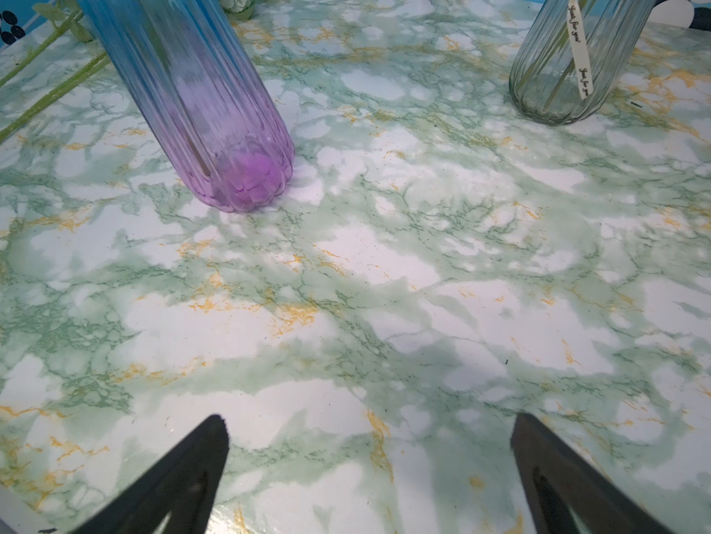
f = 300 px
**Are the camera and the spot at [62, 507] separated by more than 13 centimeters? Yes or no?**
yes

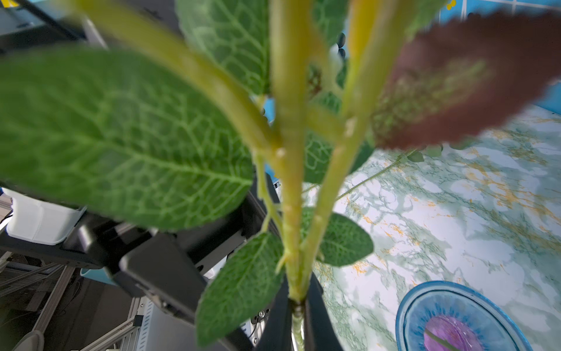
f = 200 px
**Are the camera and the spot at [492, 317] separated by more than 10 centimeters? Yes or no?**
yes

